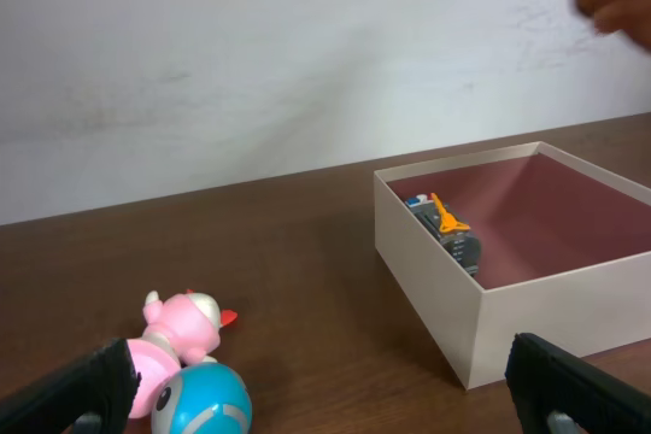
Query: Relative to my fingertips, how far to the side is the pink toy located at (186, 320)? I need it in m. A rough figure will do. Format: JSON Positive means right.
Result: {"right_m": -0.11}
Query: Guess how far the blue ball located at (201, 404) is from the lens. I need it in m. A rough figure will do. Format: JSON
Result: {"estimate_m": 0.22}
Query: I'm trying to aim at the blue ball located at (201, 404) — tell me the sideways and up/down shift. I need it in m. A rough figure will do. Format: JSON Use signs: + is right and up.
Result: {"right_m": -0.07, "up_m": -0.12}
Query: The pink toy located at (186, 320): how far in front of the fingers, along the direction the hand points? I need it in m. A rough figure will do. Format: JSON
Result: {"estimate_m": 0.17}
